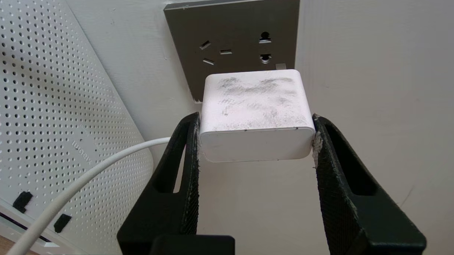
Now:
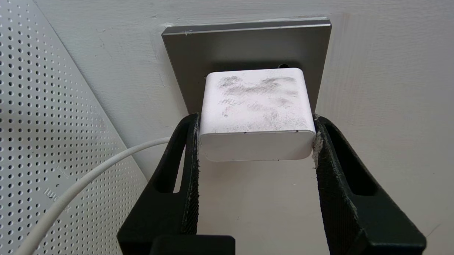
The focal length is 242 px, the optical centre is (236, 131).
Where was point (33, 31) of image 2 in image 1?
[58, 9]
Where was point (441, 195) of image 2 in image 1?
[411, 155]
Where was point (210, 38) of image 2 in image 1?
[203, 11]
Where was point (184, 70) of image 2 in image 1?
[182, 41]
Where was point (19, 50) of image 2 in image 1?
[48, 24]
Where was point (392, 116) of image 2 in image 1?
[359, 78]
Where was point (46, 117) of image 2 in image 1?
[69, 81]
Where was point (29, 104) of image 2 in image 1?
[56, 69]
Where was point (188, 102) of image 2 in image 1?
[186, 71]
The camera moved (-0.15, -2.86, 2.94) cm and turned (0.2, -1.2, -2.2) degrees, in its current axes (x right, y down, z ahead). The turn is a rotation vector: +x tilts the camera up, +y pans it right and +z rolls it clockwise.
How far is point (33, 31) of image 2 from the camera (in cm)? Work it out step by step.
Same point in image 1: (58, 9)
Lens distortion: small
Without the rotation = (58, 9) rotated by (-0.2, 1.2, 2.2) degrees = (71, 5)
Shift in x = 71 − 33 = 38 px
Pixels from centre = 71 − 236 = -165 px
Depth = (focal length × move right − pixels from centre × move ahead) ÷ shift = (242 × (-0.15) − (-165) × 2.94) ÷ 38 = (-36.3 − (-485.1)) ÷ 38 = 448.8 ÷ 38 = 11.8 cm
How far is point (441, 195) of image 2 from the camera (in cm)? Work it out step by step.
Same point in image 1: (411, 155)
Lens distortion: small
Without the rotation = (411, 155) rotated by (-0.2, 1.2, 2.2) degrees = (418, 163)
Shift in y = 163 − 195 = -32 px
Pixels from centre = 163 − 131 = 32 px
Depth = (focal length × move down − pixels from centre × move ahead) ÷ shift = (242 × (-2.86) − 32 × 2.94) ÷ (-32) = (-692.12 − 94.08) ÷ (-32) = -786.2 ÷ (-32) = 24.6 cm
